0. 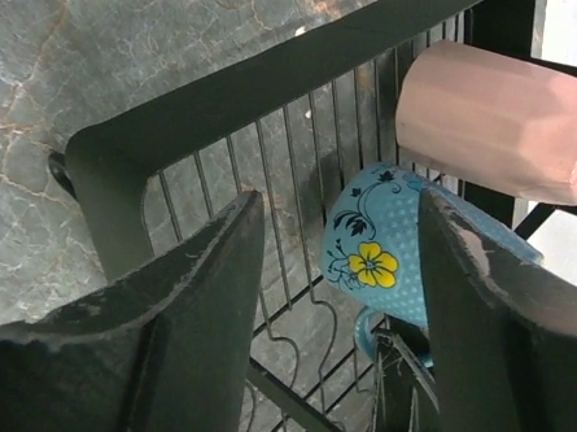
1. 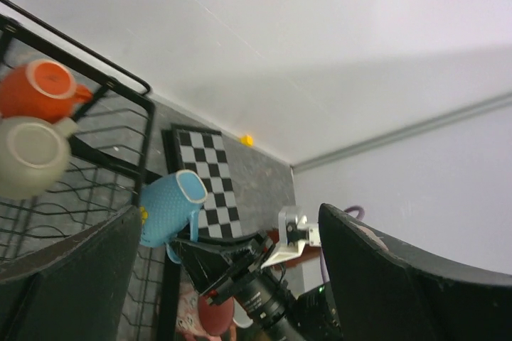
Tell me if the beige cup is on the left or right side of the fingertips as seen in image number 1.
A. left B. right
A.
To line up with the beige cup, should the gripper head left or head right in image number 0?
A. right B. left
A.
